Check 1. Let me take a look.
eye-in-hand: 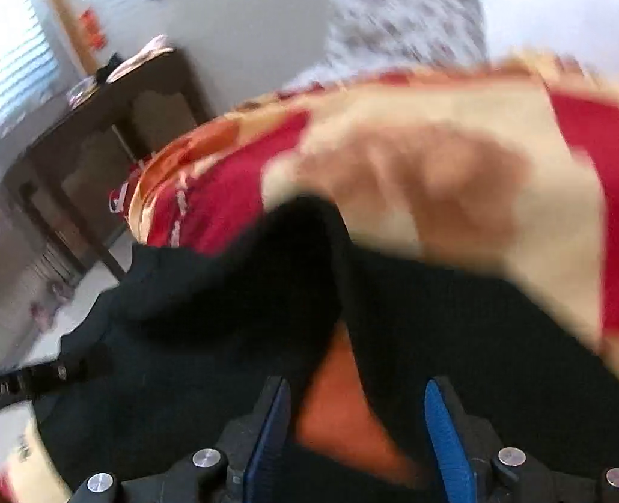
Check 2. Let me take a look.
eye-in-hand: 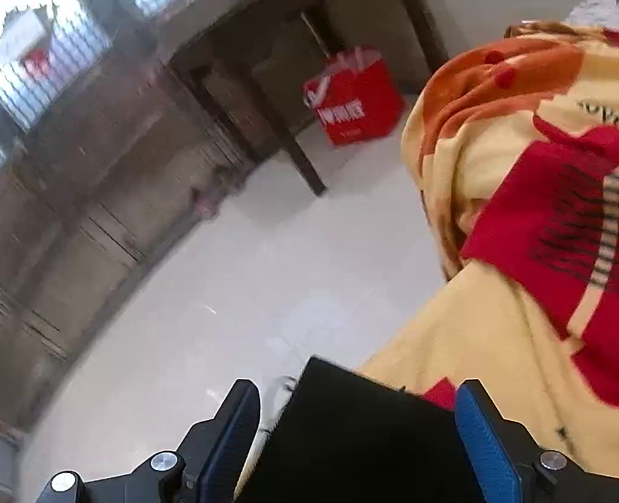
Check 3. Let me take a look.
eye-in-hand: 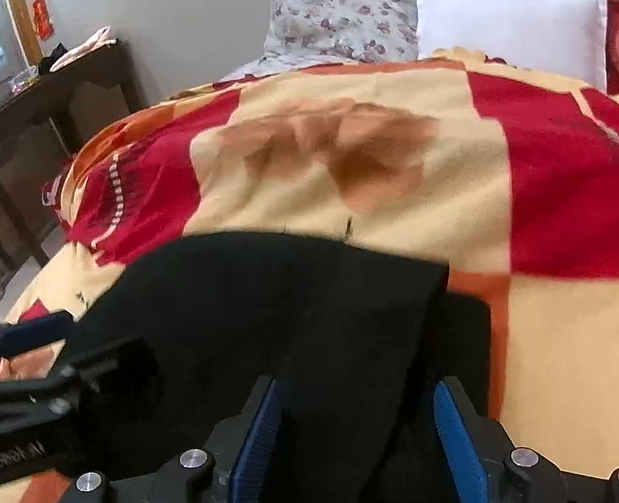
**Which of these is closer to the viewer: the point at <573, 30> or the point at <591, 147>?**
point at <591, 147>

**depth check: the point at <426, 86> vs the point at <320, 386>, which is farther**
point at <426, 86>

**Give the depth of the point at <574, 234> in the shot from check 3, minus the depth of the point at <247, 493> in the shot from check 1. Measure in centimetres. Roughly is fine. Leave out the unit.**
11

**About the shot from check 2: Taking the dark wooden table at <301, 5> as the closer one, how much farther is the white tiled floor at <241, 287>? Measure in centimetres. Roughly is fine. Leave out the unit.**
27

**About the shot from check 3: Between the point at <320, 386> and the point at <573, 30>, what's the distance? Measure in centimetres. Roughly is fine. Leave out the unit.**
74

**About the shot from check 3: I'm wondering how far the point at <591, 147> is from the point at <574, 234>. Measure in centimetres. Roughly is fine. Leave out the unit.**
6

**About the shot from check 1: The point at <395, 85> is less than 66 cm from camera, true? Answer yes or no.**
yes

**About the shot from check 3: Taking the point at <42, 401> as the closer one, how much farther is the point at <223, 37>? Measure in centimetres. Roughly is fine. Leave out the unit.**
113

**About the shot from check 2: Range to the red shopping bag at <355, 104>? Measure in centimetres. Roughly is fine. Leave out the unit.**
142

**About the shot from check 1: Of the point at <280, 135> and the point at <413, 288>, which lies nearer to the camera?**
point at <413, 288>

